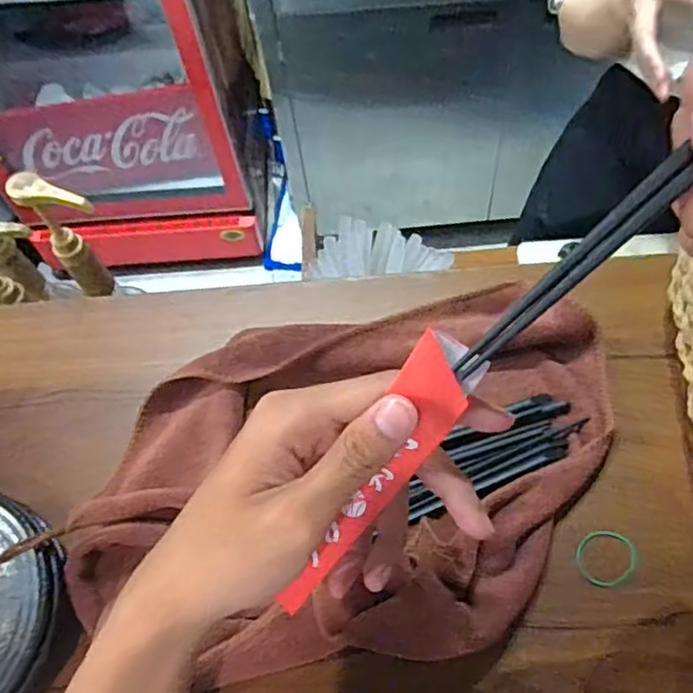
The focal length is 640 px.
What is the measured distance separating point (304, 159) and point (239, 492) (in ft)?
4.928

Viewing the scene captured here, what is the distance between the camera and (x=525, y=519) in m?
0.351

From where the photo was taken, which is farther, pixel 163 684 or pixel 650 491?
pixel 650 491

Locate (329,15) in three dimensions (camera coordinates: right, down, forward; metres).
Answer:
(-0.022, -0.641, 1.449)

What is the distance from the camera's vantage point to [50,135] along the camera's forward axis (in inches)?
68.28

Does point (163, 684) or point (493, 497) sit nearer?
point (163, 684)

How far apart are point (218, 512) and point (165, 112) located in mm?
1641

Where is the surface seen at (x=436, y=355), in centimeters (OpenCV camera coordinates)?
(3.3, 0.6, 22.7)

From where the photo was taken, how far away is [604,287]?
0.470 m

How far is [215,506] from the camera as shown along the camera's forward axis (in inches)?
9.23

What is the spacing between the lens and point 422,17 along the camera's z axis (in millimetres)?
1478

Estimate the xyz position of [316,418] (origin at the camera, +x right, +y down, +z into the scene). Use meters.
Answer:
(-0.010, 0.029, 0.235)

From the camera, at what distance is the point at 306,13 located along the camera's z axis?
1.434m

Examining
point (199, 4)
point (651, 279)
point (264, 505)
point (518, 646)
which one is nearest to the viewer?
point (264, 505)

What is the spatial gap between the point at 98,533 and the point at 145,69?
1655 mm

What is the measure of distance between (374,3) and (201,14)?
1.179ft

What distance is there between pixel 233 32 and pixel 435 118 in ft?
2.017

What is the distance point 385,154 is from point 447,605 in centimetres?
147.8

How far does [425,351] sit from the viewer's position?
0.228m

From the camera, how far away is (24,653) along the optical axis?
1.025 feet

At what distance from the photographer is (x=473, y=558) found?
338 mm

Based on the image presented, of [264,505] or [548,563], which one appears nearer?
[264,505]

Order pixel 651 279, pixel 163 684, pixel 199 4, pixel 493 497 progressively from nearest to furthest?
1. pixel 163 684
2. pixel 493 497
3. pixel 651 279
4. pixel 199 4
